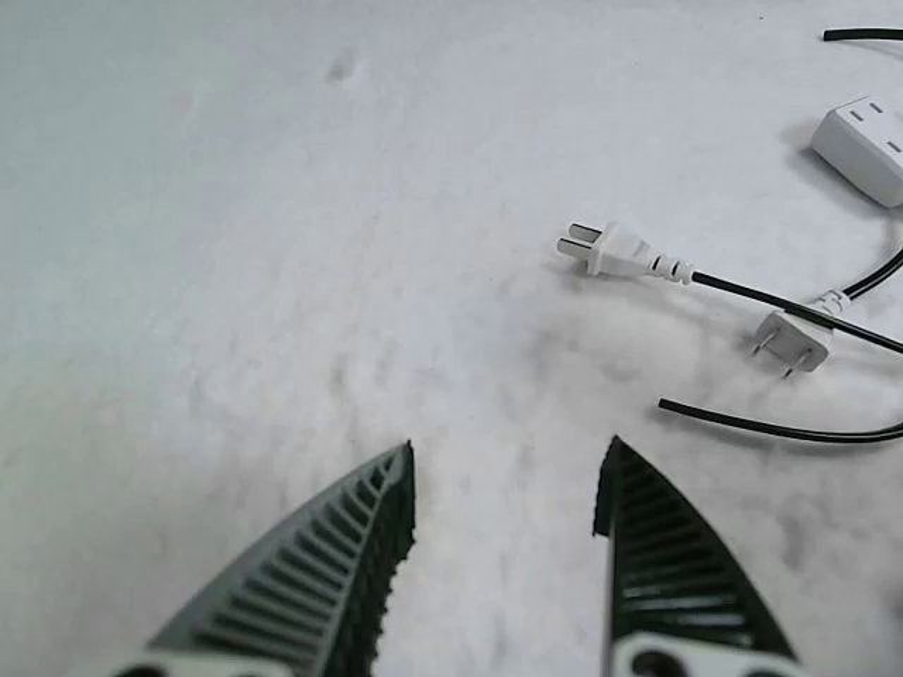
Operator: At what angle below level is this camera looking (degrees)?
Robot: 56
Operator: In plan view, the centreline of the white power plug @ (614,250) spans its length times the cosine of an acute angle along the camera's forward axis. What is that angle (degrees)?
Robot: 60
